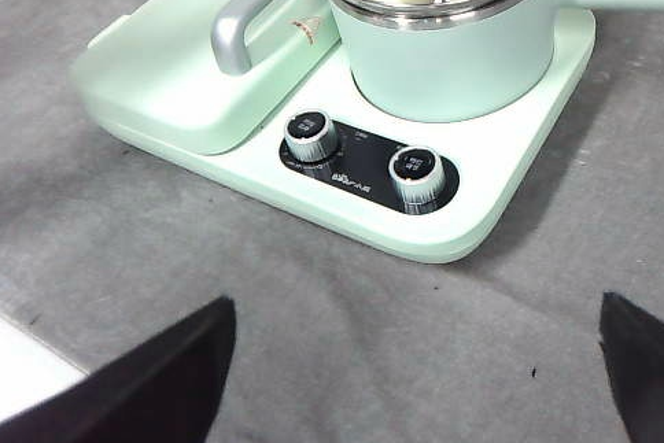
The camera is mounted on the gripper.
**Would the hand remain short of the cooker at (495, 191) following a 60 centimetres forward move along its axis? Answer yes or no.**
no

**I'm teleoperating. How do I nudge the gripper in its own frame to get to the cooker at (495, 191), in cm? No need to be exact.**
5 centimetres to the right; 8 centimetres down; 24 centimetres forward

